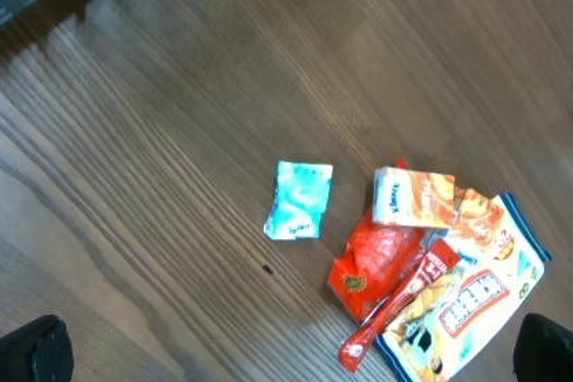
**Question:** Which side of the red pouch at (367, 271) is its near side to the gripper, left or right, as the camera sees it? Answer in JSON.
**Answer:** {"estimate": "left"}

**Question:** If I crop the image to keep only what lies right of the gripper, will the red pouch still be in the crop? Answer in JSON.
**Answer:** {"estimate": "yes"}

